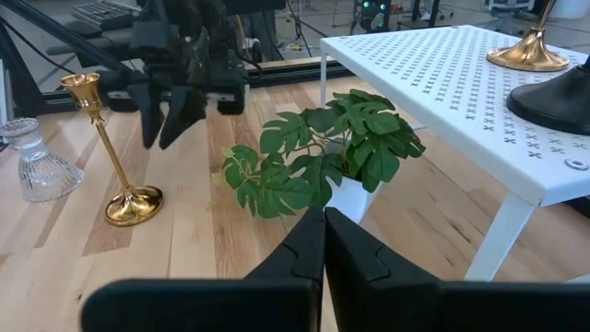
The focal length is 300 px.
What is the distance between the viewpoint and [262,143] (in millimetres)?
292

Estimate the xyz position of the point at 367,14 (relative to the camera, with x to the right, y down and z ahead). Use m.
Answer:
(0.821, -1.801, 3.500)

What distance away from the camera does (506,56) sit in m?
0.288

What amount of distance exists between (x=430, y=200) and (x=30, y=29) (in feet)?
2.527

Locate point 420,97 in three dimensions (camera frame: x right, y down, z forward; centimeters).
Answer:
(9.5, -5.4, 23.0)

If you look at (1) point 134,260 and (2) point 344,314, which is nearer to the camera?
(2) point 344,314

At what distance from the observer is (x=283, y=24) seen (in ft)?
13.996

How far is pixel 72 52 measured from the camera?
74.6cm

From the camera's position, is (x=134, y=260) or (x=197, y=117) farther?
(x=197, y=117)

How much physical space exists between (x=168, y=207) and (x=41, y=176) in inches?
6.81

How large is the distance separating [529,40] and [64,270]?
19.61 inches

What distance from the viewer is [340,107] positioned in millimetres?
295

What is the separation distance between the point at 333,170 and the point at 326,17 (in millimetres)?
4967

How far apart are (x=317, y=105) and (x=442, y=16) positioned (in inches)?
192.47

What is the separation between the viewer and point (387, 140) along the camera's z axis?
247 millimetres

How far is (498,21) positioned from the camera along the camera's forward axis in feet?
13.377

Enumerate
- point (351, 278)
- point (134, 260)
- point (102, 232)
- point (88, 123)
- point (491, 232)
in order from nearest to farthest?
1. point (351, 278)
2. point (491, 232)
3. point (134, 260)
4. point (102, 232)
5. point (88, 123)

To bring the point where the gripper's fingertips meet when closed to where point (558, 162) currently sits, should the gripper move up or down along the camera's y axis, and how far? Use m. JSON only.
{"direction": "up", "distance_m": 0.021}

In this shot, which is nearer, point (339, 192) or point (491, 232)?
point (491, 232)

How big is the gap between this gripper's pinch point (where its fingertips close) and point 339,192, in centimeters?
19.5

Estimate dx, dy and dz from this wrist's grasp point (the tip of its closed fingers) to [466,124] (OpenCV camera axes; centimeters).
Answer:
(9.8, -4.6, 8.4)

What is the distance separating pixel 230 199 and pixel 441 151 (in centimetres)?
31.4

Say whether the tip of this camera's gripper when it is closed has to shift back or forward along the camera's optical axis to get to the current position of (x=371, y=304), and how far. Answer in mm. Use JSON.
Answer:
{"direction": "back", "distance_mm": 53}

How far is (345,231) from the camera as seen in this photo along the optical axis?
0.082 meters

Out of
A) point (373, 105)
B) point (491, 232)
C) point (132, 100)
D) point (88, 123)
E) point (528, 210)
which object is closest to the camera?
point (528, 210)

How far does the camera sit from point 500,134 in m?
0.182

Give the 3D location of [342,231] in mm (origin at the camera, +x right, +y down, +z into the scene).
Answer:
(12, 17, 82)
